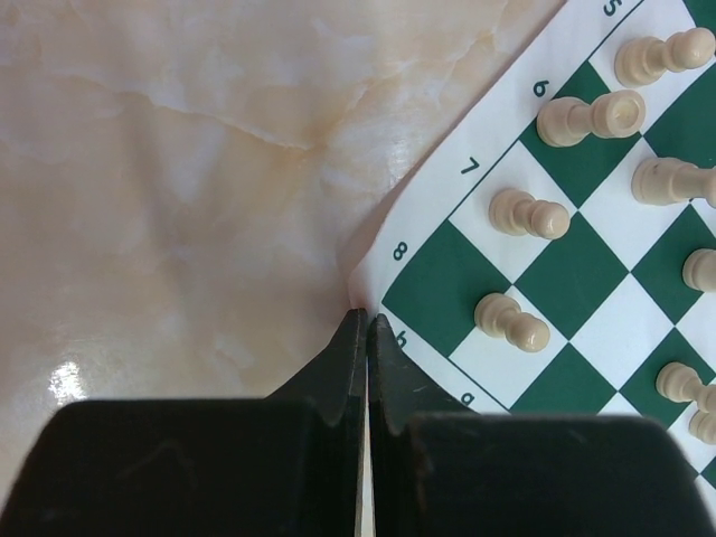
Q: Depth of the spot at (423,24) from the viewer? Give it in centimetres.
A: It's roughly 13.3 centimetres from the lens.
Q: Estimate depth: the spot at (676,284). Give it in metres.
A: Maybe 0.177 metres.
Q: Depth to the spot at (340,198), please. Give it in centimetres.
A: Approximately 13.9 centimetres.
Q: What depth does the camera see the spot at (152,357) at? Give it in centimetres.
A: Looks like 13.7 centimetres.
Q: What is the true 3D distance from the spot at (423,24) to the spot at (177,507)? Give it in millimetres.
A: approx 142 millimetres
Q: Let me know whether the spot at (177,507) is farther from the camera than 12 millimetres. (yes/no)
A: Yes
